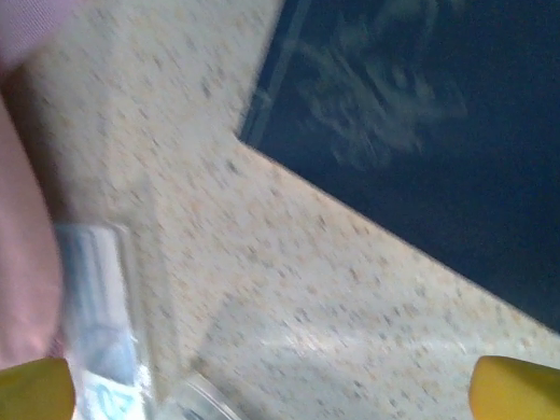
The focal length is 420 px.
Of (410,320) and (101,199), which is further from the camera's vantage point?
(101,199)

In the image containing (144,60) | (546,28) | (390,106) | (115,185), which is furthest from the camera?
(115,185)

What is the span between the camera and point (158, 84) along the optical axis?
0.569 feet

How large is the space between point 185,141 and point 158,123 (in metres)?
0.016

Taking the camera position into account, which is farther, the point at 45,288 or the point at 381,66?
the point at 45,288

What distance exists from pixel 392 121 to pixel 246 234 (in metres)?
0.076

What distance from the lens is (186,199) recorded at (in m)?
0.182

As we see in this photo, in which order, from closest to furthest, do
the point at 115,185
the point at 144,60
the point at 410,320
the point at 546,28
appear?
the point at 546,28 → the point at 410,320 → the point at 144,60 → the point at 115,185

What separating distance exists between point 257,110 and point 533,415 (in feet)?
0.374

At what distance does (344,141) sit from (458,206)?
3.9 cm

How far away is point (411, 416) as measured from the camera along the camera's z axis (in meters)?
0.159

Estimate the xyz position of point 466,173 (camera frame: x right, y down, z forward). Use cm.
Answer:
(5.1, -1.0, 11.8)

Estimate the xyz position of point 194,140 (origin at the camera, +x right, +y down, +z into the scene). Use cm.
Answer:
(-3.5, -2.8, 17.3)

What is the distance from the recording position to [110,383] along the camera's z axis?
0.225 metres

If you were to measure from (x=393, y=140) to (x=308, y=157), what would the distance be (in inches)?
1.12

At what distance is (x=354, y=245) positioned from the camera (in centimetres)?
15.3

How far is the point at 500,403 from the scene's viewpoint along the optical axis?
0.274 ft

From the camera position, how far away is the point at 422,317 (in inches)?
5.82

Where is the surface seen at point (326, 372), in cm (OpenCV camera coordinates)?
(1.9, 6.7, 17.1)

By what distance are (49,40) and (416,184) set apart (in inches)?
7.08

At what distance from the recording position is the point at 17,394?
2.87 inches

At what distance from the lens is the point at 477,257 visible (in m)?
0.121

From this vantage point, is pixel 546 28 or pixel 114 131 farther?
pixel 114 131
